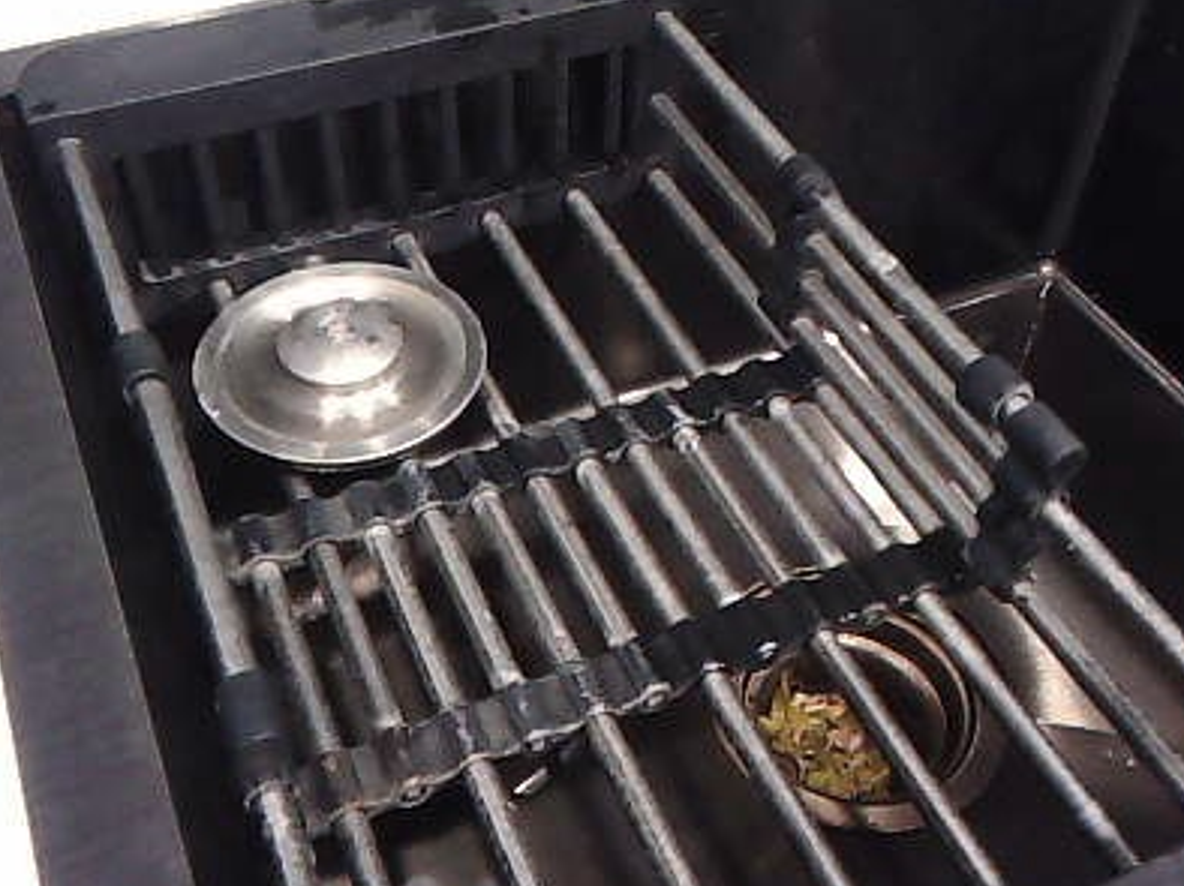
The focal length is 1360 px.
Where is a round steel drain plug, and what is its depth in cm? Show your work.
Position in the image: (332, 364)
Endpoints: (198, 400), (478, 330)
Size in the image = sqrt((478 - 198)^2 + (400 - 330)^2) = 289 px
Physical size ≈ 8.6 cm
Depth = focal length * physical size / size in the image = 1360 * 8.6 / 289 = 40.5 cm
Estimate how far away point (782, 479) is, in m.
0.40
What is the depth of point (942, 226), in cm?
61.5
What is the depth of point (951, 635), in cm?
35.7
